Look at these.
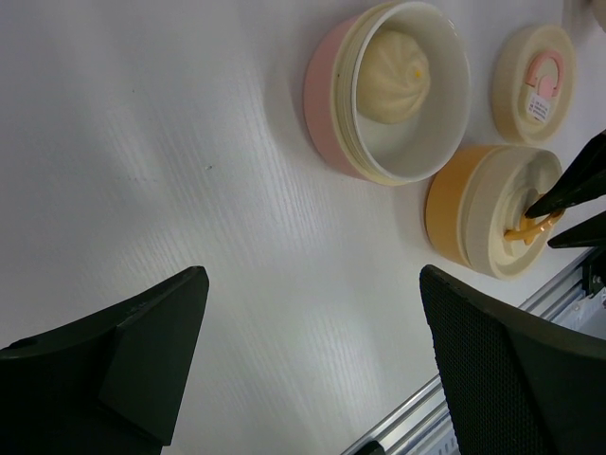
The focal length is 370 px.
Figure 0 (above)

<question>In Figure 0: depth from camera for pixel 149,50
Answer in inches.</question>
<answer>7.9</answer>
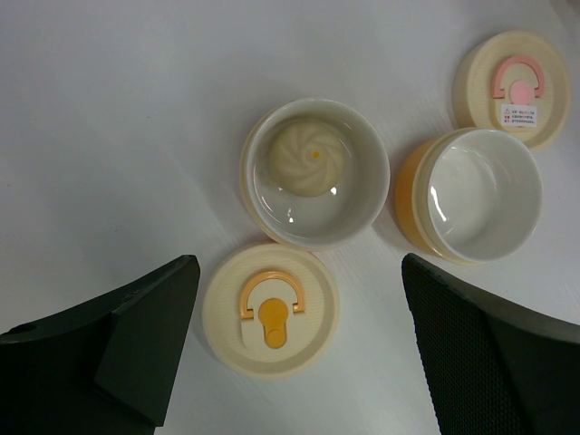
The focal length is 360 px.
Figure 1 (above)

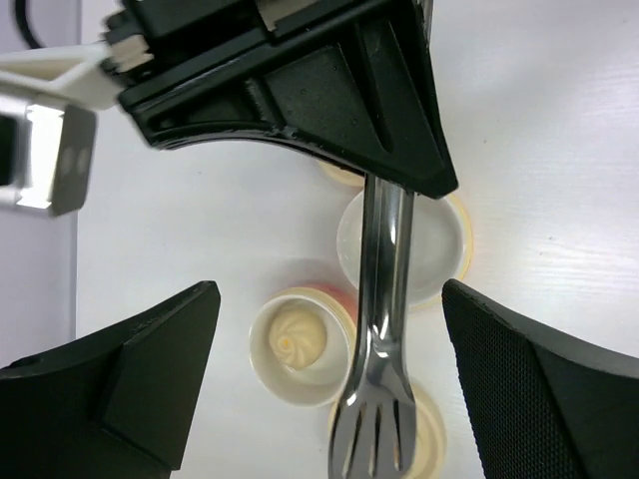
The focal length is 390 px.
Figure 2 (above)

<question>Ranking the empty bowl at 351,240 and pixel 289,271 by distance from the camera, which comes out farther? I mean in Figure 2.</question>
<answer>pixel 289,271</answer>
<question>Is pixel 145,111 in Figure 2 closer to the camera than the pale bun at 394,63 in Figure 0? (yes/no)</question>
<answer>Yes</answer>
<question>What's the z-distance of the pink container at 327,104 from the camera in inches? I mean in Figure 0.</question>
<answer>8.8</answer>
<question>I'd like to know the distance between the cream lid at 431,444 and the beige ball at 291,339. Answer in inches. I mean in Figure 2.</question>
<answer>6.3</answer>
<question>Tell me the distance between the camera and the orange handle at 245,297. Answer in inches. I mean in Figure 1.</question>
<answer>11.3</answer>
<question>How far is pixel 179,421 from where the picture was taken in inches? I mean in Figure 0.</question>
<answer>10.2</answer>
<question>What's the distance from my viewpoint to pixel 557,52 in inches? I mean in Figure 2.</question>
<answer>12.8</answer>
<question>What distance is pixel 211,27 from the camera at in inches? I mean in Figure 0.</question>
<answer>8.4</answer>
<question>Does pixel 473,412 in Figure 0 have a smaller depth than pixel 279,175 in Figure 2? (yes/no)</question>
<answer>Yes</answer>
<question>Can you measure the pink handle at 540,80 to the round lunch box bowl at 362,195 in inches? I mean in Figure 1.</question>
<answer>8.5</answer>
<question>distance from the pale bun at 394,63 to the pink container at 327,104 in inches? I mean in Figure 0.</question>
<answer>2.0</answer>
